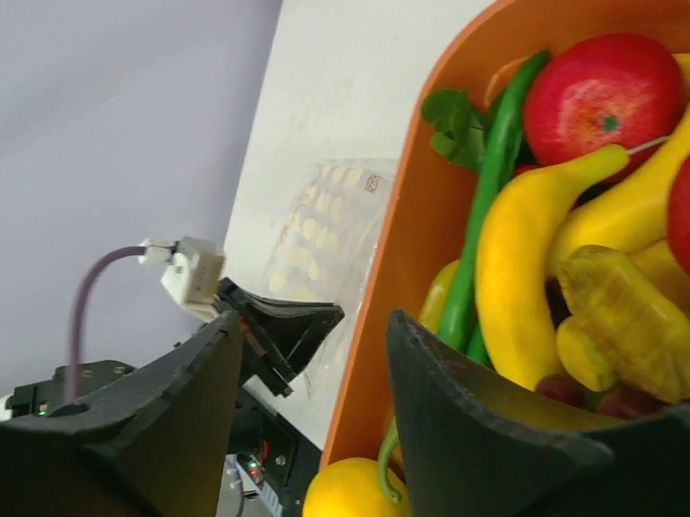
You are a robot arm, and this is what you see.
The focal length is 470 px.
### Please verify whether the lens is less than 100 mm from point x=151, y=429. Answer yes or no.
yes

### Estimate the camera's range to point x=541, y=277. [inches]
8.6 in

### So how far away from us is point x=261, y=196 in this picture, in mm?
799 mm

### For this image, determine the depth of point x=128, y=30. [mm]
749 mm

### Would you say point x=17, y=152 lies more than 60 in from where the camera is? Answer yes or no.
no

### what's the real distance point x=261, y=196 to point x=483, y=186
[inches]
22.4 in

